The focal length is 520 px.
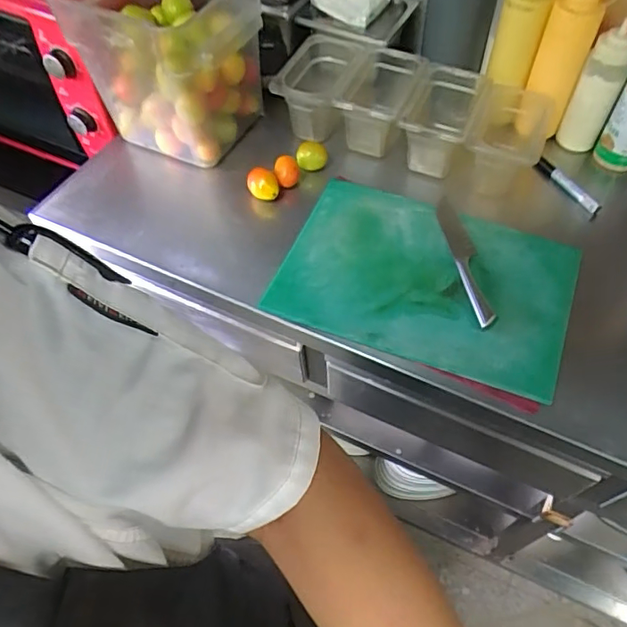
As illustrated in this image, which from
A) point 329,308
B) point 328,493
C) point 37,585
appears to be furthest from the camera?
point 329,308

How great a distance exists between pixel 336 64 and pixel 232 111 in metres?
0.197

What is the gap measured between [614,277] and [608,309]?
77 mm

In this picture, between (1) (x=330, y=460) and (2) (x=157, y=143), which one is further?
(2) (x=157, y=143)

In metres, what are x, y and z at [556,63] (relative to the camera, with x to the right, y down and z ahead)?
(0.388, -0.396, 0.816)

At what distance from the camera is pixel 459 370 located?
0.626 m

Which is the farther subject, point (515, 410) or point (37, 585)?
point (515, 410)

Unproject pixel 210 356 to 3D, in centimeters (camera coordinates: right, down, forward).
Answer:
(-5.0, 2.2, 26.2)

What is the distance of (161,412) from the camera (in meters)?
0.239

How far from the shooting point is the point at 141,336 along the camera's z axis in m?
0.239

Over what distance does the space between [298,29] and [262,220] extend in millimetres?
380

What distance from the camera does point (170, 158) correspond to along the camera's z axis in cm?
89.8

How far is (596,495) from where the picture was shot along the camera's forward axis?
681 millimetres

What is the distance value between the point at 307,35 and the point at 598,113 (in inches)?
20.19

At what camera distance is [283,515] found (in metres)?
0.275

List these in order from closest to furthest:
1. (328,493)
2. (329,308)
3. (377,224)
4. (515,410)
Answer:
(328,493) → (515,410) → (329,308) → (377,224)

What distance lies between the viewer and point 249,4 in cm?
80.3

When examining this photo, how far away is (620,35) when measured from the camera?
727 mm

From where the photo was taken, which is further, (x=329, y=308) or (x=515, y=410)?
(x=329, y=308)

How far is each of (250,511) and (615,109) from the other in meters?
0.821

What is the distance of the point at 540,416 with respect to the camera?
0.589 meters

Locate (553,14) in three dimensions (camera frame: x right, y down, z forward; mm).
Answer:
(345, -427, 740)

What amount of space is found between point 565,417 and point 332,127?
55.7 cm
